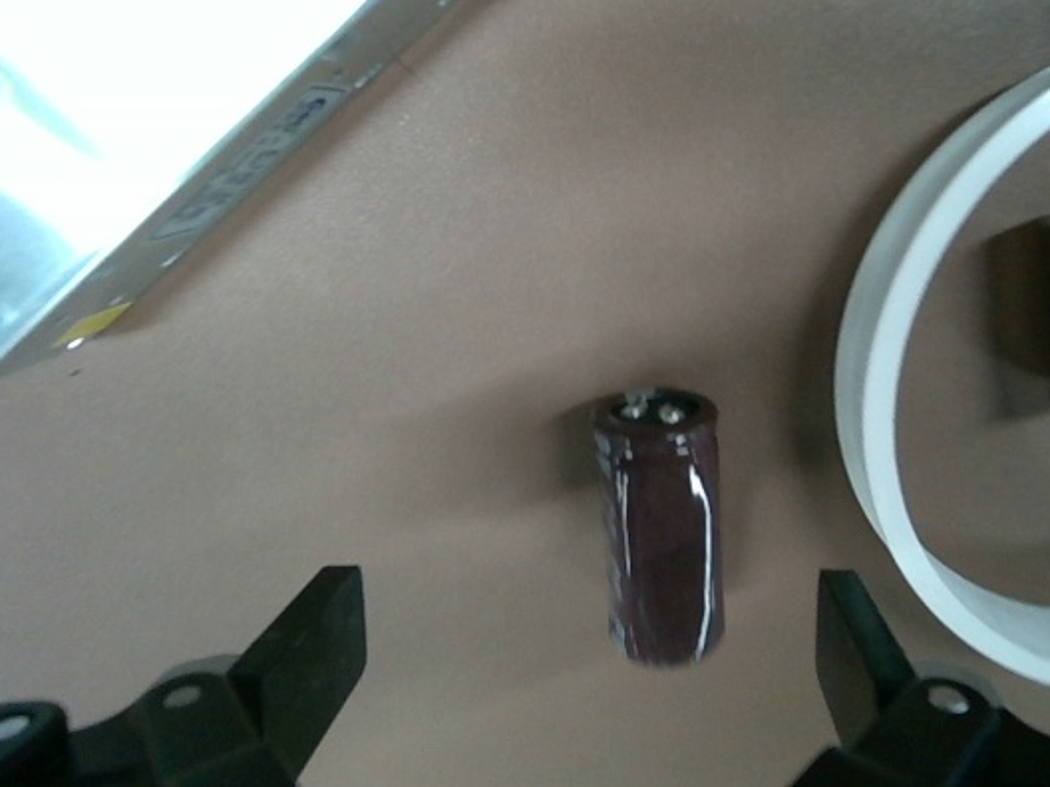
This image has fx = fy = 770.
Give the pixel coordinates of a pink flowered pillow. I don't see the pink flowered pillow anywhere in the frame.
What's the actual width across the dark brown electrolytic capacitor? 2.6 centimetres
